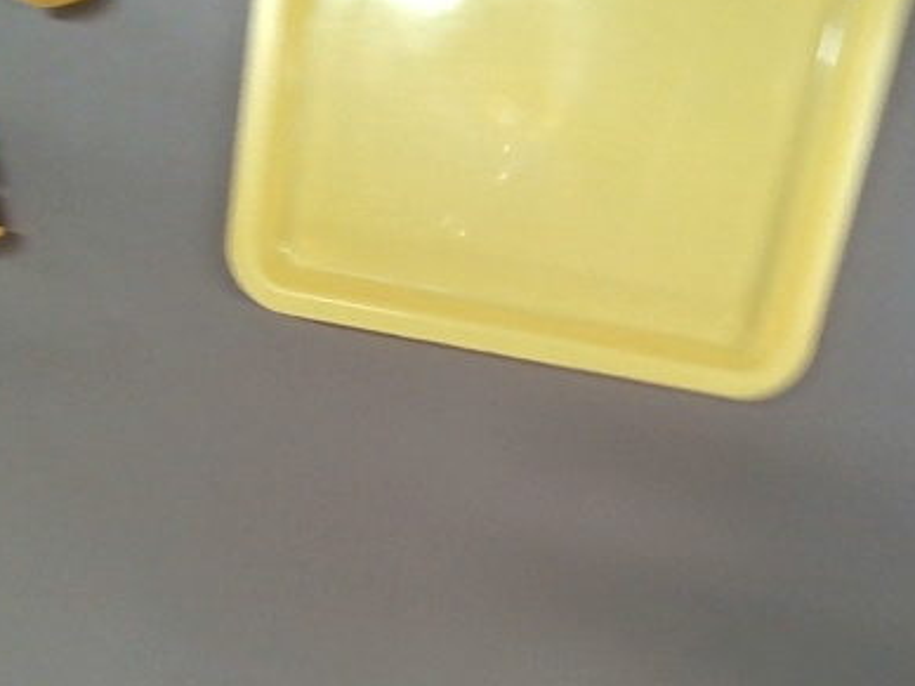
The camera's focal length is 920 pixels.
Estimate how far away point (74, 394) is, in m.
0.567
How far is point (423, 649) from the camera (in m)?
0.596
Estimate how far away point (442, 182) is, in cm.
52.5
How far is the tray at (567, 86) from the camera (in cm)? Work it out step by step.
True size: about 34.1 cm
Edge pixels: (248, 45), (865, 160)
Size in the image = sqrt((865 - 248)^2 + (160 - 45)^2) = 628 px
Depth = focal length * true size / size in the image = 920 * 34.1 / 628 = 50.0 cm
